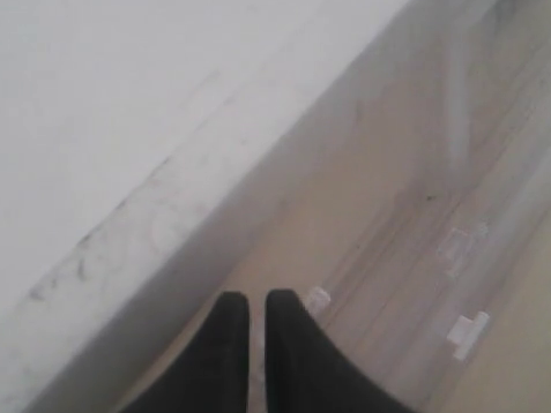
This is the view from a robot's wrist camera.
Operator: What depth does the camera see pixel (275, 200) at (m)? Leave out the unit.
Robot: 0.120
Operator: Is pixel (292, 114) less than 0.3 m out from the lens? Reply YES or NO.
Robot: YES
Operator: Give the depth of pixel (105, 380) relative to the camera. I need it in m. Leave out the unit.
Robot: 0.102
